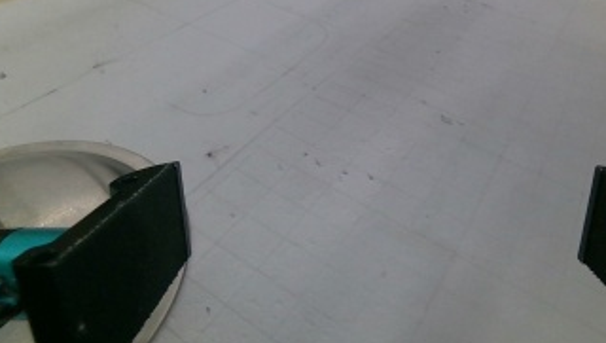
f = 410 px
Which lies at a shorter distance from the camera: the point at (148, 184) or the point at (521, 313)?
Answer:
the point at (148, 184)
Of the point at (285, 239) and the point at (283, 29), which has the smaller depth?
Answer:
the point at (285, 239)
Measure the point at (302, 245) to the point at (148, 184), straight line. Measure in cm. No need to be exact.
Answer:
around 12 centimeters
Distance of the point at (362, 158) from the lens? Measure in cm. No need to be exact.
Answer:
around 23 centimeters
The point at (285, 239) is how far from the point at (362, 158)? Measure in cm. No need to be exact.
Answer:
around 7 centimeters
depth from camera for the point at (302, 245)
Measure in cm. No need to be exact.
Answer:
around 19 centimeters
Check whether the distance from the camera to the point at (409, 50) exceeds 20 centimeters.
Answer:
yes
Checking: how far is the point at (283, 29) from the point at (521, 313)? Measure in cm. No need to be exact.
Answer:
around 26 centimeters
